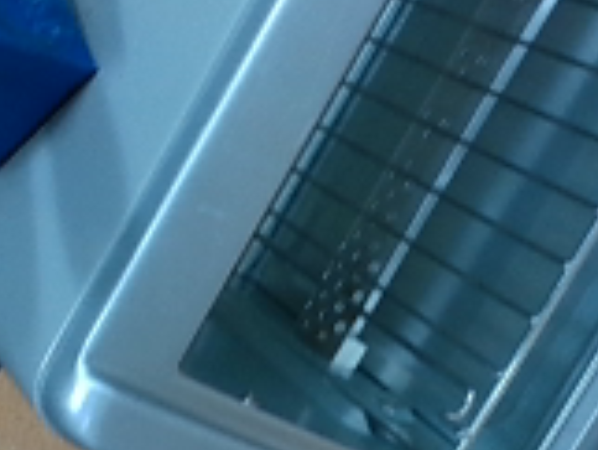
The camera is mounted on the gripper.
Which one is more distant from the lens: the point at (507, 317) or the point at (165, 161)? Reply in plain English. The point at (507, 317).
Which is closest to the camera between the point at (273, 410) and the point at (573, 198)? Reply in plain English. It looks like the point at (273, 410) is nearer.
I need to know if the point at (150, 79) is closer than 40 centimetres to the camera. yep
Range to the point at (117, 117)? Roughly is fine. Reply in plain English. Looks like 30 centimetres.
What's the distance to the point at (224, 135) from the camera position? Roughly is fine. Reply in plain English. Somewhere near 27 centimetres.
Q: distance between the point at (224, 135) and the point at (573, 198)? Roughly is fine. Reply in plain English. Roughly 13 centimetres in a straight line.
